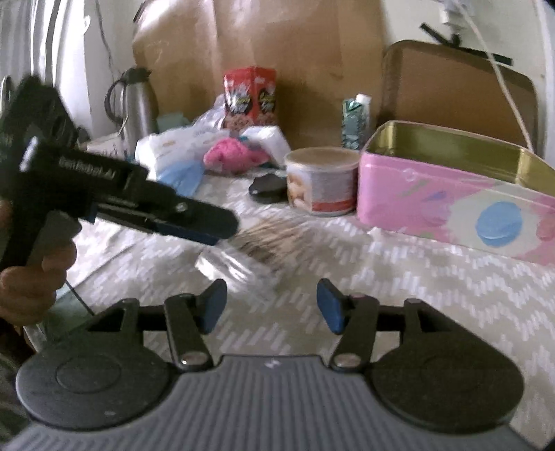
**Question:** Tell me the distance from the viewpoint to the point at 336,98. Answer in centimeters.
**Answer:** 49.1 centimeters

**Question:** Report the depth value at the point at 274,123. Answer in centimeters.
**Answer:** 52.8 centimeters

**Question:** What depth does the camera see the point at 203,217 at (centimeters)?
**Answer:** 12.1 centimeters

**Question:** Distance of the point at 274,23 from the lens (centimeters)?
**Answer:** 45.4 centimeters

